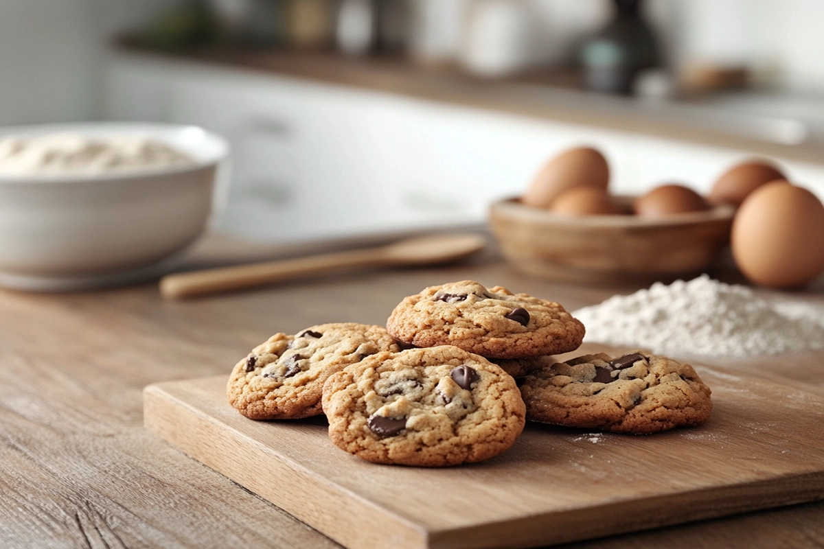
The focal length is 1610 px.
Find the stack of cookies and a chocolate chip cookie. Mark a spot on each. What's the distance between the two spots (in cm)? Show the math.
Stack of cookies: pixel (458, 379), depth ≈ 69.8 cm
Chocolate chip cookie: pixel (424, 408), depth ≈ 69.1 cm
Difference across the image ≈ 1.9 cm
Depth difference = 69.8 − 69.1 = 0.7 cm
Total distance = √(difference across the image² + depth difference²) = √(1.9² + 0.7²) = 2.0 cm
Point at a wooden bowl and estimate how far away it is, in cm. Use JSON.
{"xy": [608, 243], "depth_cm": 98.1}
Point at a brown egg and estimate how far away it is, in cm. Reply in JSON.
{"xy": [567, 176], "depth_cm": 106.0}
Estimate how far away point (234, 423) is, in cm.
72.6
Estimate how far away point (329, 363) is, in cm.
72.4
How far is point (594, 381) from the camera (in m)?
0.731
